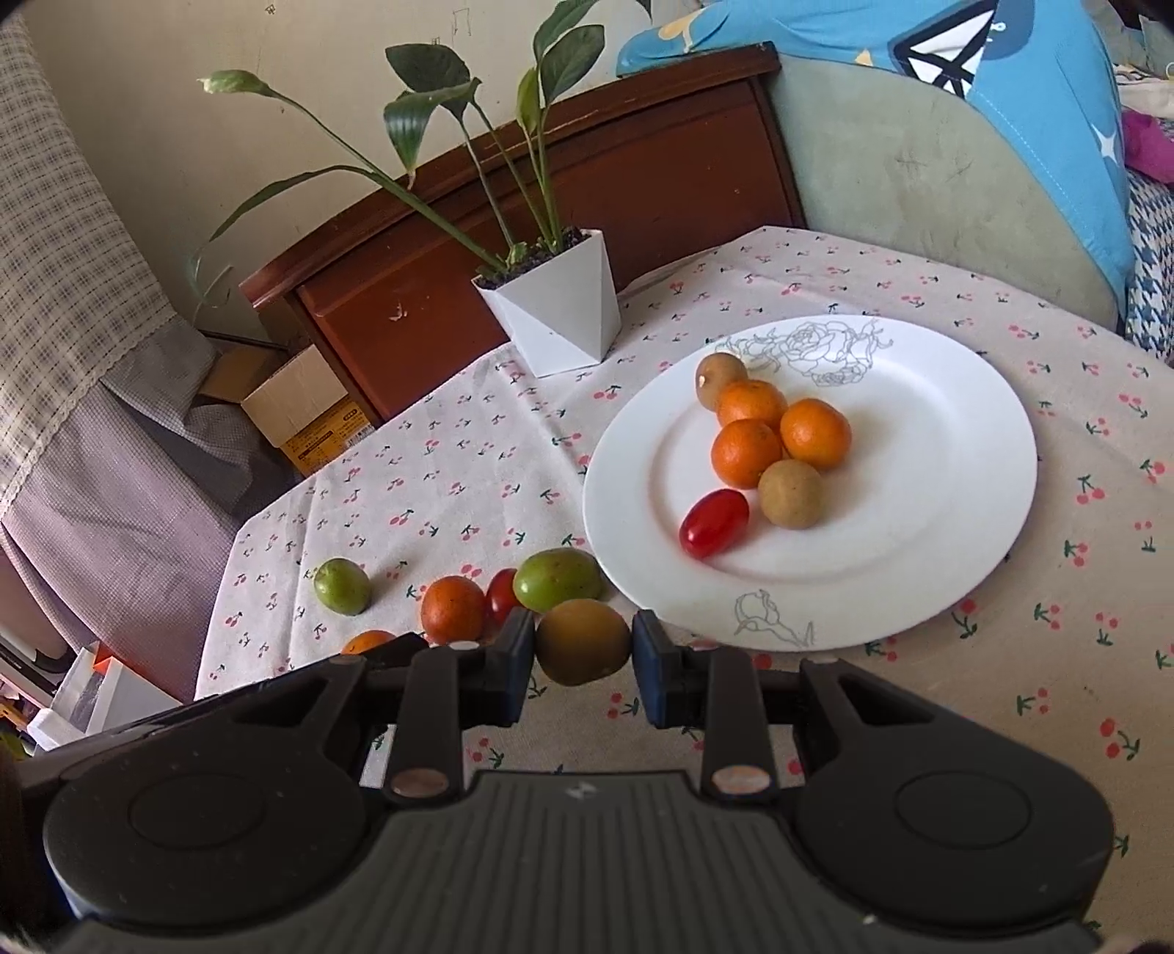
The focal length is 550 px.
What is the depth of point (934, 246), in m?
0.33
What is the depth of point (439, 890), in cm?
4.0
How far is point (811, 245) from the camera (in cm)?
38.2
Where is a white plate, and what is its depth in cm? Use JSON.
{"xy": [918, 514], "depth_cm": 17.7}
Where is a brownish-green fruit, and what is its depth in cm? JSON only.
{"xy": [584, 639], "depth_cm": 13.2}
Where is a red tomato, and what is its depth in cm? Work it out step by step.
Location: (714, 522)
Edges: (682, 547), (747, 500)
Apparent size = √((747 - 682)² + (547 - 500)²) = 80 px
Real size ≈ 3.1 cm
Depth = focal length × real size / apparent size = 550 × 3.1 / 80 = 21.3 cm
